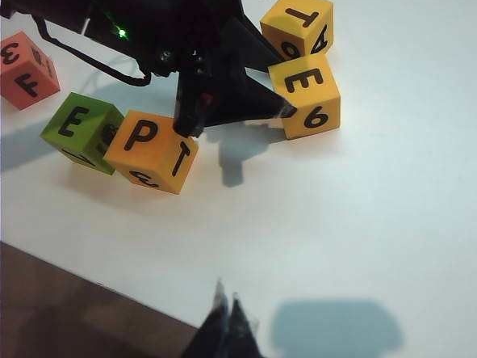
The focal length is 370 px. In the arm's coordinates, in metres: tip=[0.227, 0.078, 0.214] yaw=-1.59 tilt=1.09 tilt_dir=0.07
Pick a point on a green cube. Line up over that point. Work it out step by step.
Green cube: at (81, 129)
Where the gripper would land: (297, 352)
Error right in the image: about -0.177 m
Error up in the image: about 0.168 m
Image right, in the arm's axes = (cos(yaw), sin(yaw)) = (cos(-1.59), sin(-1.59)) = (-0.019, -1.000)
Image up, in the arm's axes = (-sin(yaw), cos(yaw)) = (1.000, -0.019)
Move = error right * image right + error up * image up = -0.177 * (-0.019, -1.000) + 0.168 * (1.000, -0.019) = (0.171, 0.174) m
Target = tip + move = (0.227, 0.078) + (0.171, 0.174) = (0.398, 0.252) m
Length of the move = sqrt(0.171^2 + 0.174^2) = 0.244 m
Lined up before moving (within 0.02 m)? 0.244 >= 0.02, so no
